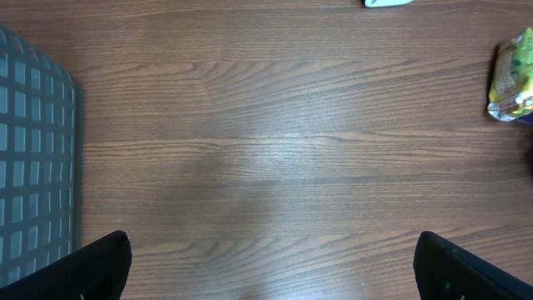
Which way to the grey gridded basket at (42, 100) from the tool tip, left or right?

left

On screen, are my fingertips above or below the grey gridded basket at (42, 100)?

below

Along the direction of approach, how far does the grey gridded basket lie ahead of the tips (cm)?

25 cm

